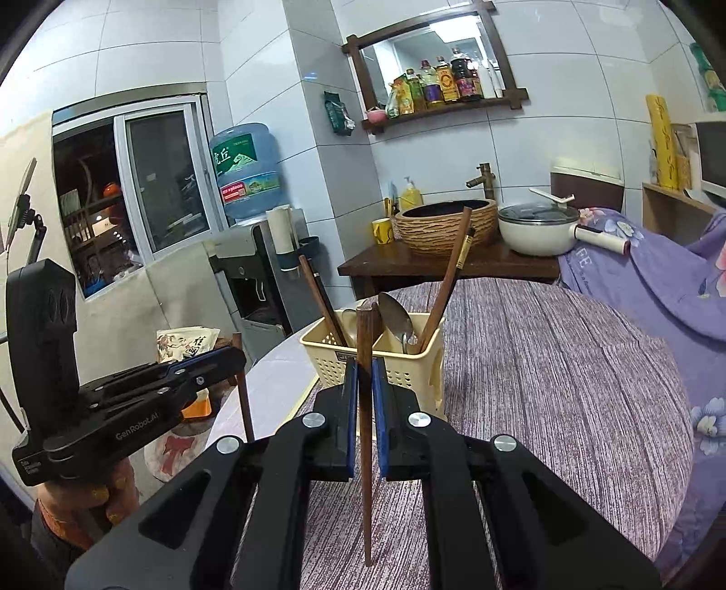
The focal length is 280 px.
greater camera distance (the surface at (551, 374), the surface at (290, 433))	The surface at (551, 374).
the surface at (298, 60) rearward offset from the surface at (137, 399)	28.6 inches.
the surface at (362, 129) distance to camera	47.1 inches.
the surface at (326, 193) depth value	41.0 inches.
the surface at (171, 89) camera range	31.4 inches.
